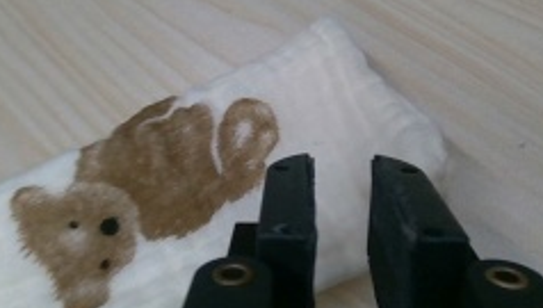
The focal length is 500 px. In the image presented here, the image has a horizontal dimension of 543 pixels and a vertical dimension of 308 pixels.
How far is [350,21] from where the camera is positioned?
179 millimetres

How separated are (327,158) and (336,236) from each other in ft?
0.07

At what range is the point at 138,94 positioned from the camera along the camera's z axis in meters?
0.18

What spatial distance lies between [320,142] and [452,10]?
86mm

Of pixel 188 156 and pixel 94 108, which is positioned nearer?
pixel 188 156

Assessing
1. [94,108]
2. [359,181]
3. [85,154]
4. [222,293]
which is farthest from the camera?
[94,108]

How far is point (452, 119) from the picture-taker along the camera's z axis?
0.16m

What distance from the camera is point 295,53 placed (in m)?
0.15

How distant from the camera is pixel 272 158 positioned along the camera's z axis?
12.9 cm

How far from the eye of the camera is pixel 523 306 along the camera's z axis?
0.196 ft

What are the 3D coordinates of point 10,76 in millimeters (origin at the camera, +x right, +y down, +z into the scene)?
(-96, -29, 186)

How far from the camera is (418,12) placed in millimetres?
178

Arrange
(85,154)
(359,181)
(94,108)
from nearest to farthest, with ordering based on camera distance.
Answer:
(359,181) → (85,154) → (94,108)

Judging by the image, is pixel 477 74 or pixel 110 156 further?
pixel 477 74

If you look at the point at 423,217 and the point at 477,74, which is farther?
the point at 477,74

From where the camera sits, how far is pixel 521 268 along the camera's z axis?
67 millimetres

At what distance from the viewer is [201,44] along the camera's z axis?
183 millimetres

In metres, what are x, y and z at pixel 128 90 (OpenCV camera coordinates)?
(-0.050, -0.022, 0.177)

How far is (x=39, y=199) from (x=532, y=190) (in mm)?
142

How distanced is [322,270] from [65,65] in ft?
0.42

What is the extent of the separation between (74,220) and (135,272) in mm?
24

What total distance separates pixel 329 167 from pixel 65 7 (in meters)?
0.14

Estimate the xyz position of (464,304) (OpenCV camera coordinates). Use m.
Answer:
(0.027, 0.021, 0.067)
